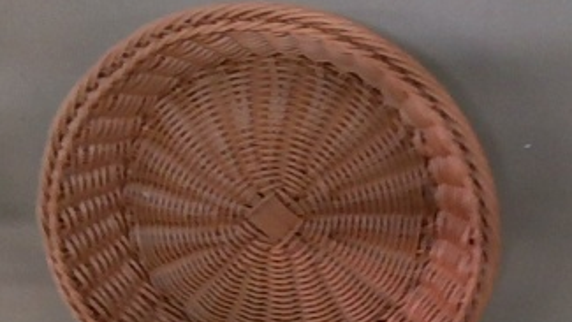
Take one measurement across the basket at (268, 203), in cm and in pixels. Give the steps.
Physical size ≈ 29.6 cm
Edge pixels: (41, 184), (499, 249)
Apparent size = √((499 − 41)² + (249 − 184)²) = 463 px
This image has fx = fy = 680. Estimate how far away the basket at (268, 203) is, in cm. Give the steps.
Distance from the camera = focal length × physical size ÷ apparent size = 680 × 29.6 ÷ 463 = 43.5 cm
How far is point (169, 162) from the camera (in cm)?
47.5
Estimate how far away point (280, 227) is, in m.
0.48
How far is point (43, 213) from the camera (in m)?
0.44
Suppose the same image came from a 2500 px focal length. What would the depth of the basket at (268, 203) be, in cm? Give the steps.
Distance from the camera = focal length × physical size ÷ apparent size = 2500 × 29.6 ÷ 463 = 159.8 cm
